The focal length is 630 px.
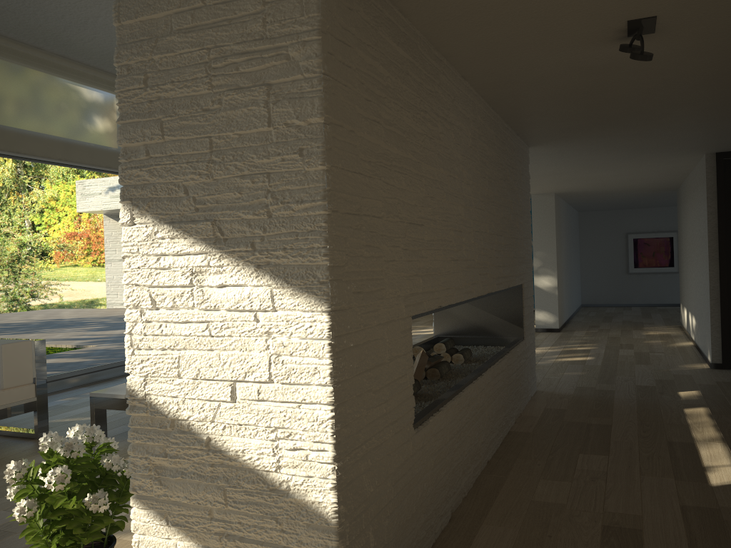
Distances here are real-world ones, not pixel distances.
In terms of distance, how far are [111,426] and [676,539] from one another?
140 inches

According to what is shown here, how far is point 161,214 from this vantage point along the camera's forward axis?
1845mm

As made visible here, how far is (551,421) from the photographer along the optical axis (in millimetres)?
4122

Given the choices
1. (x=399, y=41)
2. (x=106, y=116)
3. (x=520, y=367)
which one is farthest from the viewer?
(x=106, y=116)

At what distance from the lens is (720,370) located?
18.5 feet

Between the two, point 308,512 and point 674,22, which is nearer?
point 308,512

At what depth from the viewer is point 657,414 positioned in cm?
419

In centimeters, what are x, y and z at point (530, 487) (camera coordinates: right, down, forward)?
(77, 104, 295)

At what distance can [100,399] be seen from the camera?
13.1 feet

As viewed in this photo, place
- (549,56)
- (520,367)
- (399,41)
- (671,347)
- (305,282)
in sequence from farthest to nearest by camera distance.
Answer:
(671,347)
(520,367)
(549,56)
(399,41)
(305,282)

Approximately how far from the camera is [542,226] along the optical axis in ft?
29.2

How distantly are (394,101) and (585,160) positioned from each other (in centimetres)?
428

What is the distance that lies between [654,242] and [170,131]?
40.5 feet

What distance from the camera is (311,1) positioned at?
1645 mm

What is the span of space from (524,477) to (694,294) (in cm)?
501

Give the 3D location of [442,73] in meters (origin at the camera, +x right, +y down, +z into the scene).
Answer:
(0.33, -0.83, 2.73)

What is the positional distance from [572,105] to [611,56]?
925mm

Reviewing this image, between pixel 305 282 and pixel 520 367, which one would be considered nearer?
pixel 305 282

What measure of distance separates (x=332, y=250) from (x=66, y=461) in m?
1.15

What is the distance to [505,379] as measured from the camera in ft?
12.6

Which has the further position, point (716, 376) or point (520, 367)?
point (716, 376)

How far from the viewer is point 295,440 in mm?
1695

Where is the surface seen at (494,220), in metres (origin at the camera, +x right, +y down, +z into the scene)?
(0.75, -0.27, 3.68)
